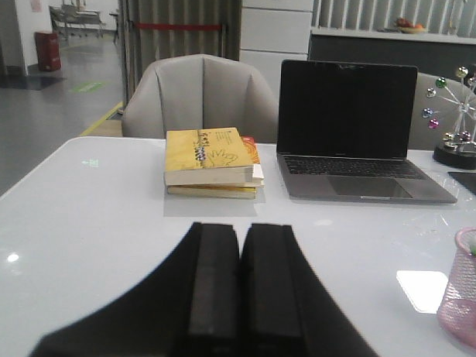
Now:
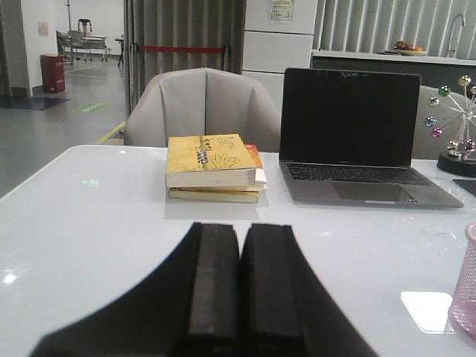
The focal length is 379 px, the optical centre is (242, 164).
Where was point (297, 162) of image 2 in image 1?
[294, 154]
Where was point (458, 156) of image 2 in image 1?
[454, 147]
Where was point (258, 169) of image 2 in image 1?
[255, 165]
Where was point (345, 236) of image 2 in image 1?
[340, 234]
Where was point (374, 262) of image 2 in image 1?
[368, 261]
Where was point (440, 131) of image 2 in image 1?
[436, 122]
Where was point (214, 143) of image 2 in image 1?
[211, 138]
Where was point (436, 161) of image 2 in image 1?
[432, 152]
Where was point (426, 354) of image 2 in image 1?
[413, 355]
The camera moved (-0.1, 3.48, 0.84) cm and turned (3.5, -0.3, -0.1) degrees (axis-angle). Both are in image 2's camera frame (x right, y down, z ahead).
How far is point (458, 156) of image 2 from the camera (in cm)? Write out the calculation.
Match in image 1: (454, 147)
Lens distortion: small
With the camera's turn undone = (454, 147) rotated by (-3.5, 0.3, 0.1) degrees = (456, 171)
Parallax in y = 171 − 156 = 15 px
Pixels from centre = 171 − 164 = 7 px
Depth = (focal length × move down − pixels from centre × move ahead) ÷ parallax = (379 × 3.48 − 7 × 0.84) ÷ 15 = (1318.92 − 5.88) ÷ 15 = 1313.04 ÷ 15 = 87.5 cm
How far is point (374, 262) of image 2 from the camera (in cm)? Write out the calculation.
Match in image 1: (368, 261)
Lens distortion: small
With the camera's turn undone = (368, 261) rotated by (-3.5, 0.3, 0.1) degrees = (372, 287)
Parallax in y = 287 − 262 = 25 px
Pixels from centre = 287 − 164 = 123 px
Depth = (focal length × move down − pixels from centre × move ahead) ÷ parallax = (379 × 3.48 − 123 × 0.84) ÷ 25 = (1318.92 − 103.32) ÷ 25 = 1215.6 ÷ 25 = 48.6 cm
